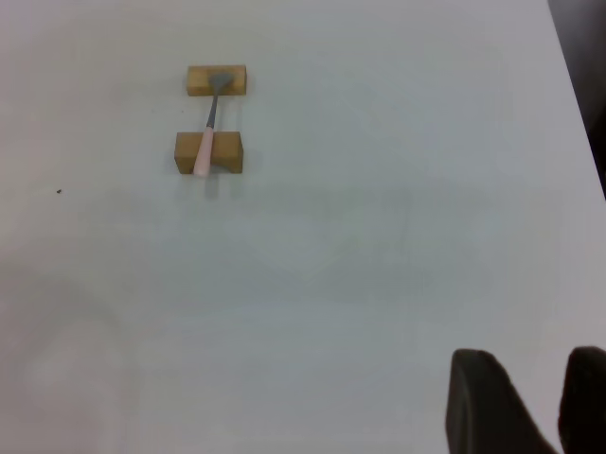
Compute the depth of pixel (111, 316) in camera coordinates. Reply in plain English.
Answer: Somewhere near 48.8 cm.
What is the depth value of pixel (147, 306)? Reply in plain English.
Answer: The depth is 49.2 cm.
Compute the depth of pixel (523, 147) in camera coordinates. Reply in plain English.
Answer: About 56.7 cm.
how far is it pixel (147, 306) to pixel (523, 147)
Reply in plain English.
Answer: That's roughly 38.5 cm.
Could you estimate how far pixel (521, 362) is from the camera? Reply in plain English.
Answer: Roughly 46.2 cm from the viewpoint.
What's the camera's distance to pixel (508, 36)? Reply in plain English.
Answer: Around 64.1 cm.
